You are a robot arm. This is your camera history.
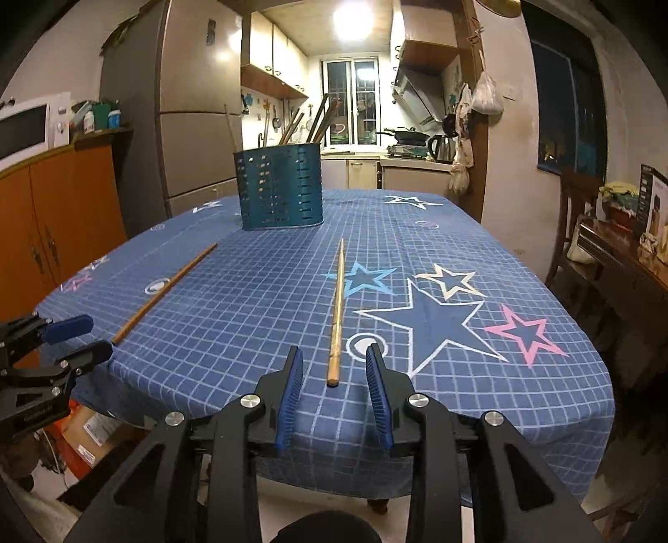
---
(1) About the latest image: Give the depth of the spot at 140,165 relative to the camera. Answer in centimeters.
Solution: Maybe 75.4 centimetres.
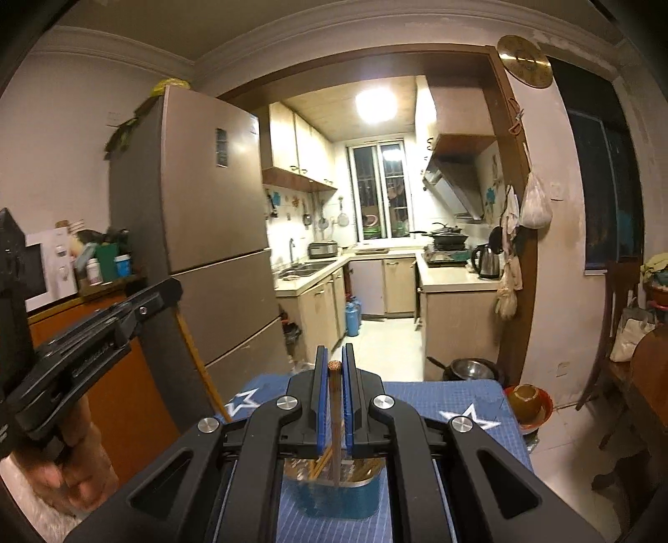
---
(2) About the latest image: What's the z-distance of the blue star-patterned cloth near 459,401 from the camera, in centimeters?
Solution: About 55.7 centimetres from the camera.
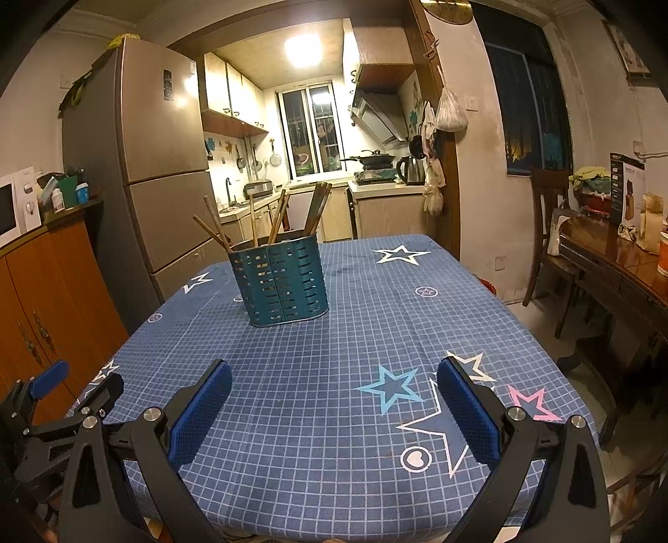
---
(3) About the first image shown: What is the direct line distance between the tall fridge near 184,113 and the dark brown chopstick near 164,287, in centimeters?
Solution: Just about 93.9 centimetres.
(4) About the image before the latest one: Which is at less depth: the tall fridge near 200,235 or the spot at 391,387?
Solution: The spot at 391,387 is nearer.
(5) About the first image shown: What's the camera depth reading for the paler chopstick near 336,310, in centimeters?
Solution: It's 20.1 centimetres away.
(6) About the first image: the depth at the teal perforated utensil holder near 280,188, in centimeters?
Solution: Estimated at 39.0 centimetres.
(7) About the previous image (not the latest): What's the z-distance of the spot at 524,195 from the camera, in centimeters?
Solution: 88.9 centimetres from the camera.
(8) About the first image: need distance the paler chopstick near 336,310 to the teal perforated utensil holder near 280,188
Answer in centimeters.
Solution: I'd say 27.2 centimetres.
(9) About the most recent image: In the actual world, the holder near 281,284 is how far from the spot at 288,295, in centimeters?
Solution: That's roughly 2.3 centimetres.
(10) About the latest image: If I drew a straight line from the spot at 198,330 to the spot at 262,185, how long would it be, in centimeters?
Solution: Close to 287.5 centimetres.
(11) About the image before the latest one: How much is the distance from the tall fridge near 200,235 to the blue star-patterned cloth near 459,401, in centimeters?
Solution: 96.7 centimetres or so.
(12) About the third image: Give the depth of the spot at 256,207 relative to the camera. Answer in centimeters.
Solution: I'd estimate 201.9 centimetres.
